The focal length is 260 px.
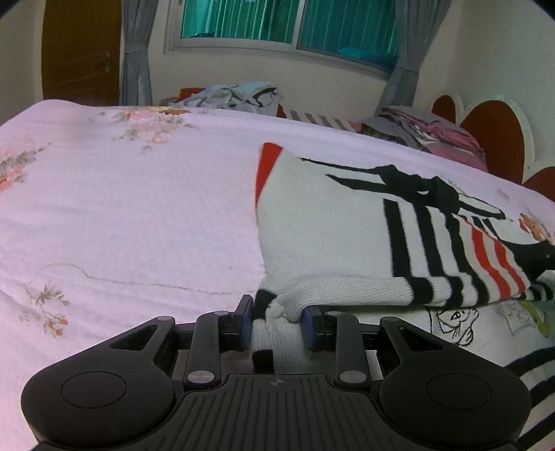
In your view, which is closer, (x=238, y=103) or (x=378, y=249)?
(x=378, y=249)

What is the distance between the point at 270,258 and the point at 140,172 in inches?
6.99

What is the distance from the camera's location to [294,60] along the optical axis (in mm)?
1422

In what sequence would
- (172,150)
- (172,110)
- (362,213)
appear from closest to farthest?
(362,213)
(172,150)
(172,110)

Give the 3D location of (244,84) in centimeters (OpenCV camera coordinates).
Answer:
(-20.5, -88.4, 125.9)

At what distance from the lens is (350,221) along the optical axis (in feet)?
0.747

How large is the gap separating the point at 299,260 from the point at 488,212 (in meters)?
0.378

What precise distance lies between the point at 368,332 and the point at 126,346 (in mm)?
91

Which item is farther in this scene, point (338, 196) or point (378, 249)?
point (338, 196)

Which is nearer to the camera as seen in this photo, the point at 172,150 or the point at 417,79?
the point at 172,150

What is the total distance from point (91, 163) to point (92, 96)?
1833 mm

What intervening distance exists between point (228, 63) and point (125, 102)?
738 mm

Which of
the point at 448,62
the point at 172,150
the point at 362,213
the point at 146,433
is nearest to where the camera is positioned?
the point at 146,433

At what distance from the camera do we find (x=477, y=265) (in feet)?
0.681

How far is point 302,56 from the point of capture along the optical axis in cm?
141.2

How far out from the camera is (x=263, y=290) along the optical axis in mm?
164

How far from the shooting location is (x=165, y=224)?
7.67 inches

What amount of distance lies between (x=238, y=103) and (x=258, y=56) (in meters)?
0.592

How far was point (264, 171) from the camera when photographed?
10.19 inches

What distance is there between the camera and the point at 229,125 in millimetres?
380

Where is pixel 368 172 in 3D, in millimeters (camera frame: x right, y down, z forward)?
(116, -91, 320)

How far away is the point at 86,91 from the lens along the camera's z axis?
49.54 inches

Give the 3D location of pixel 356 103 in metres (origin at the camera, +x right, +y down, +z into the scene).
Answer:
(0.541, -0.987, 1.614)
